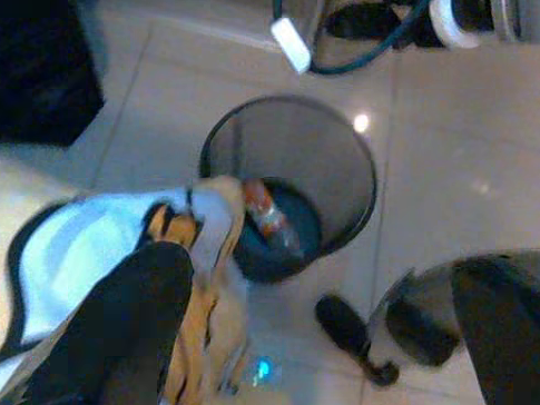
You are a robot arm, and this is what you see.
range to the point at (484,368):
89 mm
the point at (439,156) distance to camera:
894 mm
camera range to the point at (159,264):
92 mm
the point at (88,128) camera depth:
885 mm
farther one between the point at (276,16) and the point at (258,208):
the point at (258,208)
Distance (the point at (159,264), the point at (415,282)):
432 mm
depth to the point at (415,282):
478 mm
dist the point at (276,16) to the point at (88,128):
713 mm
